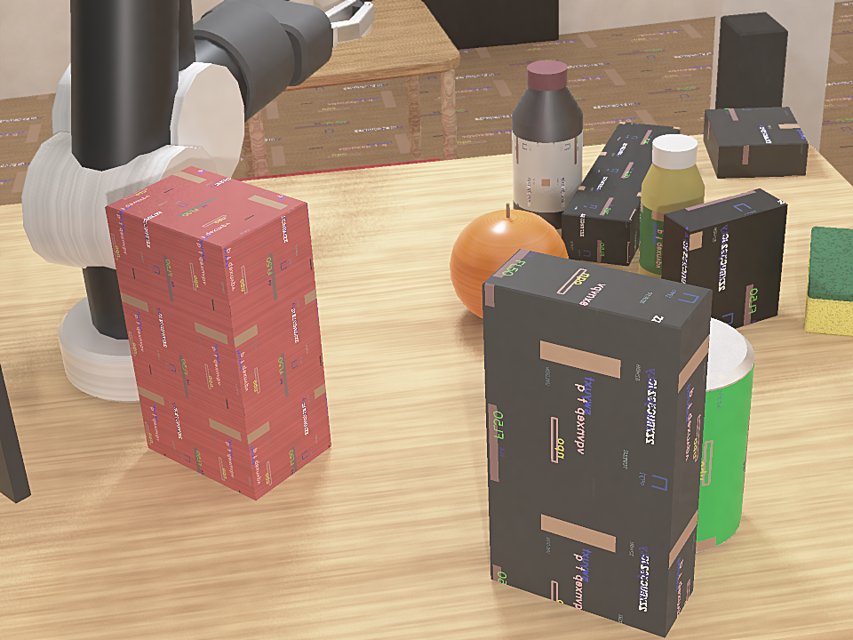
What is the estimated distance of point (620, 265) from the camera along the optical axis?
1015 mm

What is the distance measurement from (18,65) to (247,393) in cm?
336.0

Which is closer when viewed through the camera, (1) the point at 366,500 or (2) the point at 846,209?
(1) the point at 366,500

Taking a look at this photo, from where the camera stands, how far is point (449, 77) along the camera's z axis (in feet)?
8.84

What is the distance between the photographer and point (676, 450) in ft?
2.05

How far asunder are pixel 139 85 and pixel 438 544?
0.32 meters

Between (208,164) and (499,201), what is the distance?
31.5 cm

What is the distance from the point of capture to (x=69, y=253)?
33.78 inches

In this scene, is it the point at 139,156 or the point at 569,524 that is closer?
the point at 569,524

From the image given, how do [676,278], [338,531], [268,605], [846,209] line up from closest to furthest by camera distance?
[268,605], [338,531], [676,278], [846,209]

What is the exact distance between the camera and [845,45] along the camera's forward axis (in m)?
3.96

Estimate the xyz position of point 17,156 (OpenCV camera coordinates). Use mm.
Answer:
(-1041, -415, 3534)

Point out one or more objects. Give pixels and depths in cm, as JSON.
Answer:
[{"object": "box", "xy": [223, 326], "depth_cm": 73.8}]

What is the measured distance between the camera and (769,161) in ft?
3.70

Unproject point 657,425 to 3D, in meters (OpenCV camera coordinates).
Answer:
(0.103, 0.047, 0.622)

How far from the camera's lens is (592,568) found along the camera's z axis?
26.88 inches

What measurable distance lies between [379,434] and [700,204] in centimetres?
28.2

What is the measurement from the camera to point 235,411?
30.09 inches
